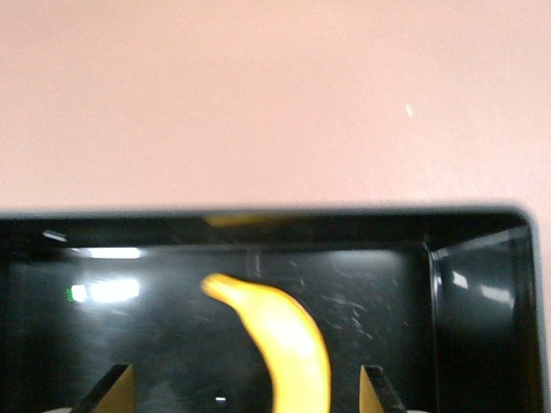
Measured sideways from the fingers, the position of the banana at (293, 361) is 2.4 cm to the right.
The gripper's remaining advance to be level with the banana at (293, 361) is 6.7 cm.
